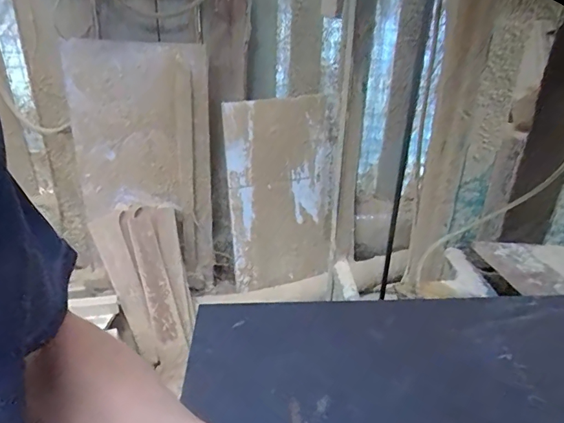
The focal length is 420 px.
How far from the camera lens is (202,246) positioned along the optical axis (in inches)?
58.57

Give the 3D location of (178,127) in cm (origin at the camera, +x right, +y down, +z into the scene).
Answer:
(-33.4, -27.1, 136.1)

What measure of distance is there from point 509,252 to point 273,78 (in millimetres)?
1028

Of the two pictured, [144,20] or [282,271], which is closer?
[144,20]

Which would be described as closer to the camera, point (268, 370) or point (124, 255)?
point (268, 370)

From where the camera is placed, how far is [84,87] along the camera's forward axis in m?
1.290

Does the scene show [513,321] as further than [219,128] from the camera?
No

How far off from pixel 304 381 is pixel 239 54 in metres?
1.239

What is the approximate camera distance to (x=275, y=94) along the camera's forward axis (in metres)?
1.522

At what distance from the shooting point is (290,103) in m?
1.468

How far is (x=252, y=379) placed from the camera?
0.408 metres

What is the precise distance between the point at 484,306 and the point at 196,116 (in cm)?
107.3

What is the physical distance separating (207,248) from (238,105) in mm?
506

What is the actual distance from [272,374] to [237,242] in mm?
1064

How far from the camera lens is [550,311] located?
0.494 metres

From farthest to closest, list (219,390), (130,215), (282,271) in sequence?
1. (282,271)
2. (130,215)
3. (219,390)

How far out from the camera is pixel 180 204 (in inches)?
56.38

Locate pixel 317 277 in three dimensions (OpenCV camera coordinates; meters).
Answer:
(0.139, 0.257, 1.639)

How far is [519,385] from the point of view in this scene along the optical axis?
0.402 metres

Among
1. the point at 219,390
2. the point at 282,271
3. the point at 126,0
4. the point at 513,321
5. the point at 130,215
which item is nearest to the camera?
the point at 219,390

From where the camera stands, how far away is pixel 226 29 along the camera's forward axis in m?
1.332

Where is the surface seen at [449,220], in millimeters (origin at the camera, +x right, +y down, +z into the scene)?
(297, 17, 748)

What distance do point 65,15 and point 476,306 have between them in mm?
1316
